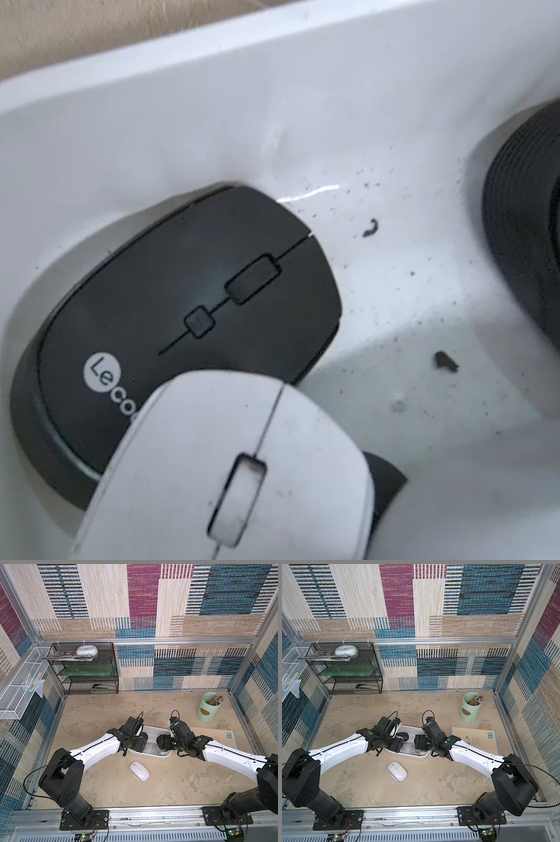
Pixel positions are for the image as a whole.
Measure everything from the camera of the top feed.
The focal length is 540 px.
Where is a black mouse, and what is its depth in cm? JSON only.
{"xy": [184, 304], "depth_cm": 13.8}
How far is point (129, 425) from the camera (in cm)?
13.0
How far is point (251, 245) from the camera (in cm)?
14.5
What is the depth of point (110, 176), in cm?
13.8
